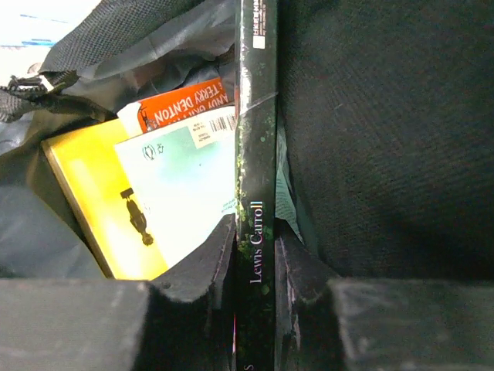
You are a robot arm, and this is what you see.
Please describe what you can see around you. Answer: I'm looking into a dark fabric bag with several books in it. A black book with white lettering on its spine is between my gripper's jaws, and behind it are a pale teal book, a yellow one and an orange-red item with white lettering.
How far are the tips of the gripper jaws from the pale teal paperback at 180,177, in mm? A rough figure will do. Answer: around 121mm
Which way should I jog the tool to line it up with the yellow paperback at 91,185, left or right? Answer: left
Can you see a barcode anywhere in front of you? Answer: Yes, there is one.
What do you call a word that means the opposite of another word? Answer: An antonym
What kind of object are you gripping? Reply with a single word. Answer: Book
